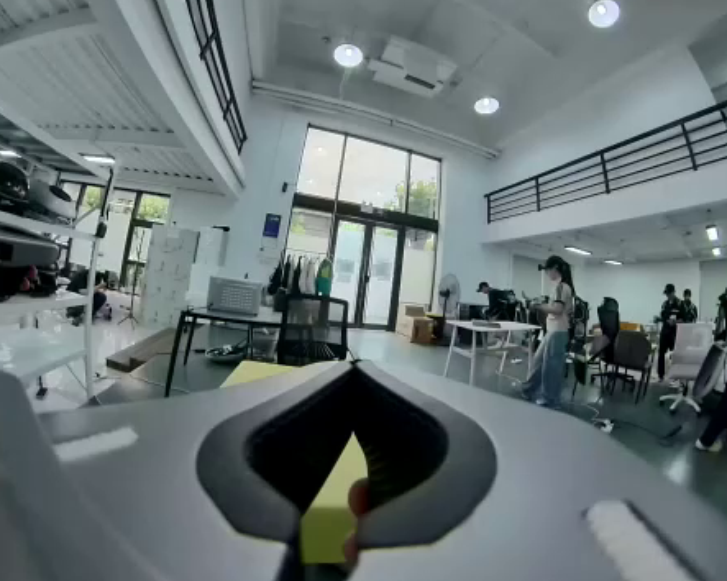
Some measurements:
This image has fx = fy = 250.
Q1. Quick check: how far is the surface at [401, 92] from the surface at [484, 35]? Give it in meters.
A1. 2.18 metres

Q2. Quick check: how far is the surface at [414, 54] from the surface at [360, 271]? Give it in meters.
A2. 4.29 metres

Q3. Quick check: how far is the surface at [442, 238] from the surface at [338, 127]? Give it in meters.
A3. 3.40 metres

